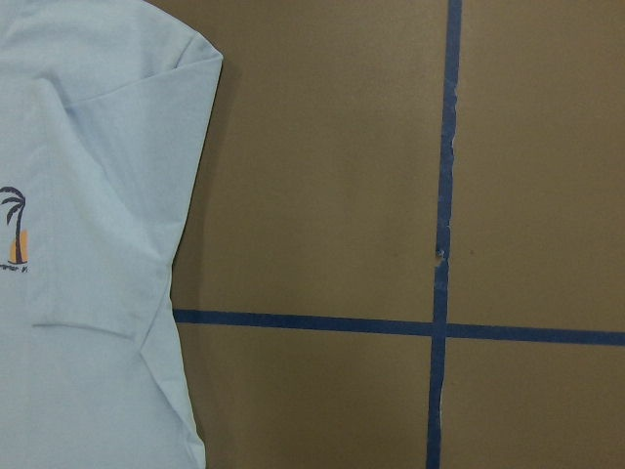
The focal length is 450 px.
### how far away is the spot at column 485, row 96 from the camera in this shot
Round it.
13 in

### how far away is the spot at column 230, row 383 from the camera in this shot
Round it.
13 in

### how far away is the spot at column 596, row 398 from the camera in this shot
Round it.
13 in

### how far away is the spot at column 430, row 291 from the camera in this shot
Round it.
13 in

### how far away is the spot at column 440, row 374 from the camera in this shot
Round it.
13 in

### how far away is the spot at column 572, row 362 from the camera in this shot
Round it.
13 in

